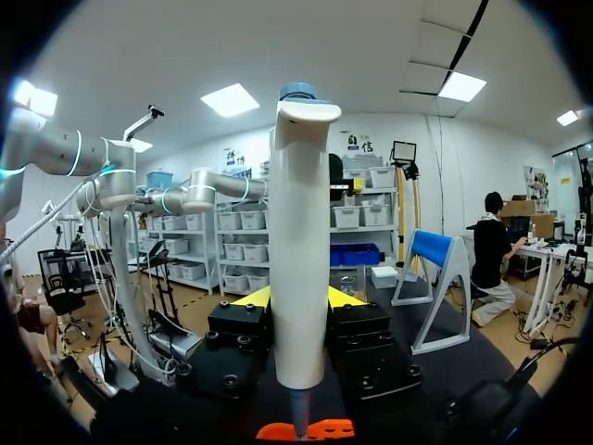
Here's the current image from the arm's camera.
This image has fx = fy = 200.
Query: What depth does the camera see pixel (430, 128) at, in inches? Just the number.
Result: 91.2
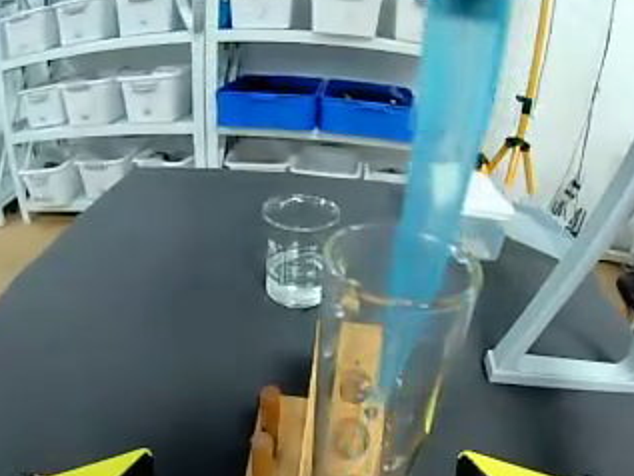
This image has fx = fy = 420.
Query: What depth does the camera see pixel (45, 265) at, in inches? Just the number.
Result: 15.8
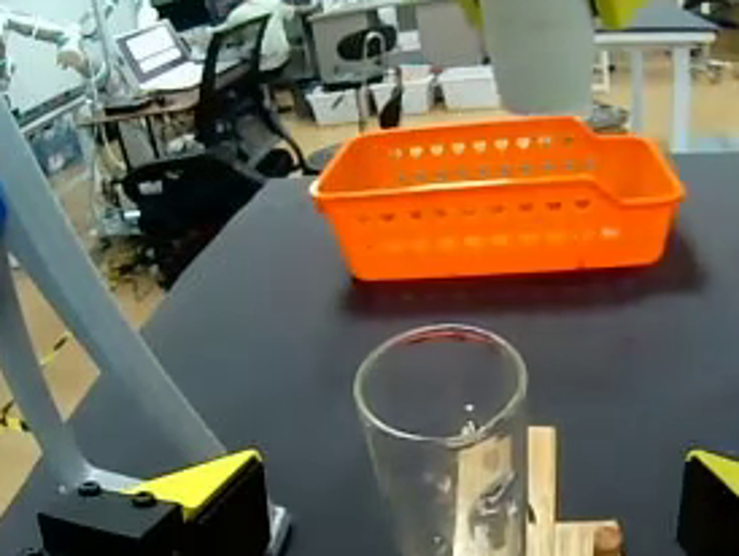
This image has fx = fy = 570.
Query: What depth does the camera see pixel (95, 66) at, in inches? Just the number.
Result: 94.3
